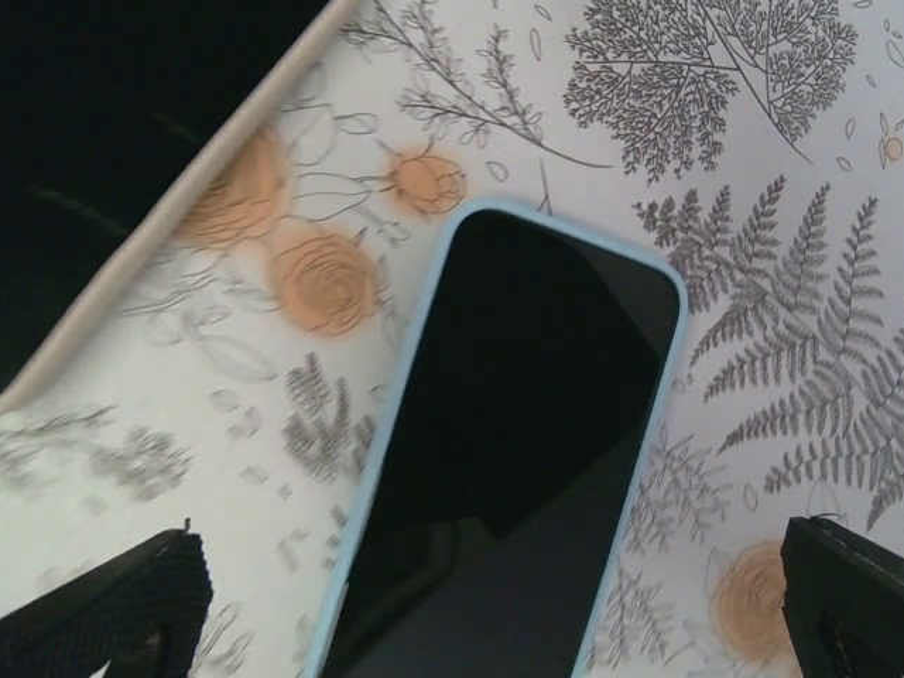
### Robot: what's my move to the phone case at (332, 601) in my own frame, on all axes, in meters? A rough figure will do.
left: 0.04 m, then down: 0.06 m, then forward: 0.04 m

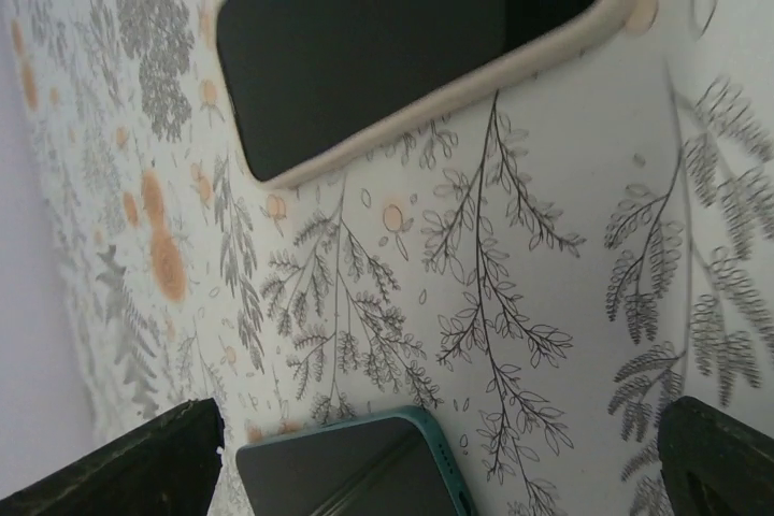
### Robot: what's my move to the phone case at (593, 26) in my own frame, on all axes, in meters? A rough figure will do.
right: 0.03 m, then up: 0.07 m, then forward: 0.04 m

